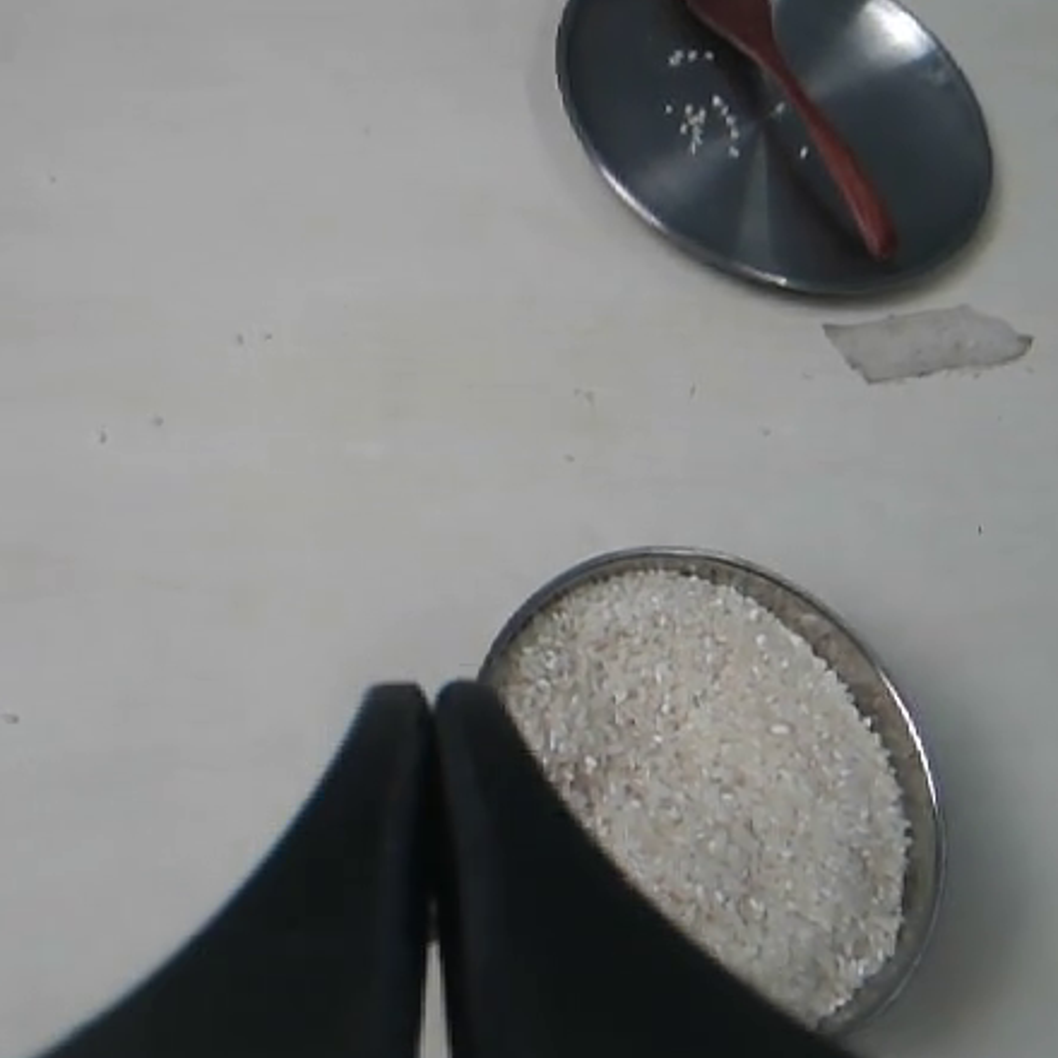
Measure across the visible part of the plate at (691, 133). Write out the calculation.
Actual span ≈ 20.4 cm
Edges: (566, 9), (982, 217)
Span in pixels = √((982 − 566)² + (217 − 9)²) = 465 px
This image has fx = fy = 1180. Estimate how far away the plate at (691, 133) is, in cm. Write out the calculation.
Distance = focal length × actual span ÷ span in pixels = 1180 × 20.4 ÷ 465 = 51.8 cm
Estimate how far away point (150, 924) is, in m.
0.351
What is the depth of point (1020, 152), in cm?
56.3
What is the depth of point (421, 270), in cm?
47.4
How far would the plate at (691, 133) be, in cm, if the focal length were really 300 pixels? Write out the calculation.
Distance = focal length × actual span ÷ span in pixels = 300 × 20.4 ÷ 465 = 13.2 cm
